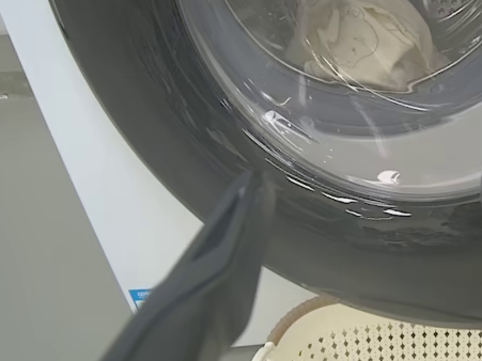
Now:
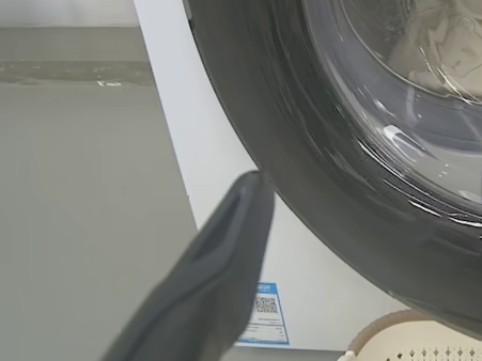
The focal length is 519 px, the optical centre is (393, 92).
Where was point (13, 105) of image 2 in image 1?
out of view
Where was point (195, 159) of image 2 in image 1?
[85, 169]
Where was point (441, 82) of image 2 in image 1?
[330, 72]
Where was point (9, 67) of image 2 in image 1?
out of view
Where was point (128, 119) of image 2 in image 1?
[21, 133]
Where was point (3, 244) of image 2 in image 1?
out of view
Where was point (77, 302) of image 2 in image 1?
out of view
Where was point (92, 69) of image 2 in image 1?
out of view
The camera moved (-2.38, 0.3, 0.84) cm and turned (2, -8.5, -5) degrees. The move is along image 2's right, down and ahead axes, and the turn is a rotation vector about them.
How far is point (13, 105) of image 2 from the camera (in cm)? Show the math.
Match in image 1: out of view, so can't triangulate
Estimated depth ~ 117.9 cm
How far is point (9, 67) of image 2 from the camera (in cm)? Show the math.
Match in image 1: out of view, so can't triangulate
Estimated depth ~ 122.5 cm
